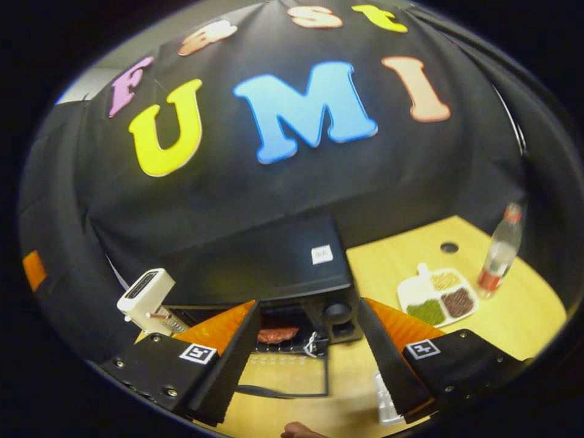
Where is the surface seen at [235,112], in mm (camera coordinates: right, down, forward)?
(-153, -317, 421)

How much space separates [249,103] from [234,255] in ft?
1.402

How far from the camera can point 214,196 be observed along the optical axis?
1.632 ft

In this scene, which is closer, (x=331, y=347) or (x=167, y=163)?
(x=331, y=347)

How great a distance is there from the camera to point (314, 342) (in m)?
0.266

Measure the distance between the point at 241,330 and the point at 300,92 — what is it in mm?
545

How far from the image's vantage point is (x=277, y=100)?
410 millimetres

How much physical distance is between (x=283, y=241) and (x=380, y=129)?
409 millimetres

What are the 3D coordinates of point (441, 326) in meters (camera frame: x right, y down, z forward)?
(0.263, 0.218, 0.214)

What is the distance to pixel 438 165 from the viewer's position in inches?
17.37

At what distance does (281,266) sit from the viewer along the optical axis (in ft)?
0.961

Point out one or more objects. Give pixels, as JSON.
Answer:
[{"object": "clear plastic bottle", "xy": [498, 252]}]

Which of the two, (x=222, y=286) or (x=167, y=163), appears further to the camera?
(x=167, y=163)

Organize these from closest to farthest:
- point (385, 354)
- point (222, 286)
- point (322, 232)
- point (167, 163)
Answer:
point (385, 354)
point (222, 286)
point (322, 232)
point (167, 163)

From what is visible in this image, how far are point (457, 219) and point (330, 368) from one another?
65.3 cm

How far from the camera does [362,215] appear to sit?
0.515m

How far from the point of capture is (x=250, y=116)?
427 mm

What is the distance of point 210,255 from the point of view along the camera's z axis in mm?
406
